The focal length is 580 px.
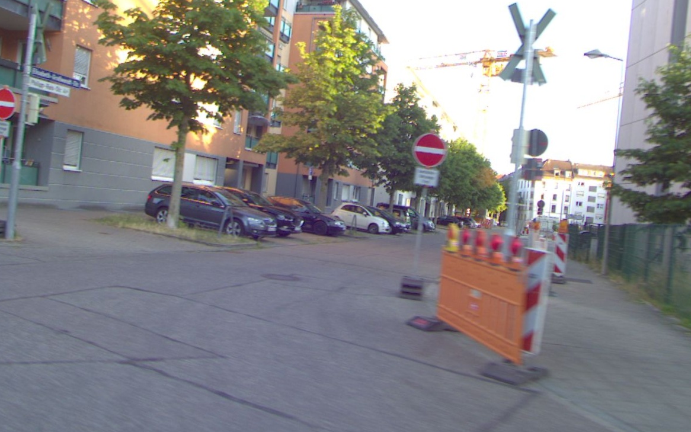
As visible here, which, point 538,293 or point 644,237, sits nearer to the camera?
point 538,293

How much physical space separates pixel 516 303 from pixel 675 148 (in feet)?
46.1

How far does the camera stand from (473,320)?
7155mm

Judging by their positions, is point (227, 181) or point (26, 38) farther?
point (227, 181)

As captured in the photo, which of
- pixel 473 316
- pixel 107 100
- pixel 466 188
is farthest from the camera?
pixel 466 188

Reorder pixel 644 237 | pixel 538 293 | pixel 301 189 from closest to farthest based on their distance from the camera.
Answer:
pixel 538 293, pixel 644 237, pixel 301 189

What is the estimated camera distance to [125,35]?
49.5 feet

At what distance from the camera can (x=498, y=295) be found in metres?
6.58

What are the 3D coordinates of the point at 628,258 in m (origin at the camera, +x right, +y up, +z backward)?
(8.21, -1.18, -17.24)

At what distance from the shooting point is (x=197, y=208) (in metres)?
18.7

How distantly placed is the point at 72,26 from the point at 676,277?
18.8m

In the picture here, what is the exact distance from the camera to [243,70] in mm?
17640

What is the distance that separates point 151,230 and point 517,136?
10.8 m

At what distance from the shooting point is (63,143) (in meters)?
19.4

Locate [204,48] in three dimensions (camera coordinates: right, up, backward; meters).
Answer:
(-3.57, 4.07, -14.53)

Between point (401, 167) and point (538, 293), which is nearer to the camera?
point (538, 293)

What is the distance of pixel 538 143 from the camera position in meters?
12.8

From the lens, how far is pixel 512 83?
933cm

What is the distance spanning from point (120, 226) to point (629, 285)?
45.5ft

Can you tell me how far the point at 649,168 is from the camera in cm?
1794

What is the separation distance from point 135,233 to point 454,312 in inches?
429

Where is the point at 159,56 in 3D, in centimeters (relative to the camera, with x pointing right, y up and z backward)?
(-482, 399, -1493)

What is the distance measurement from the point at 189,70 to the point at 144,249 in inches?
207
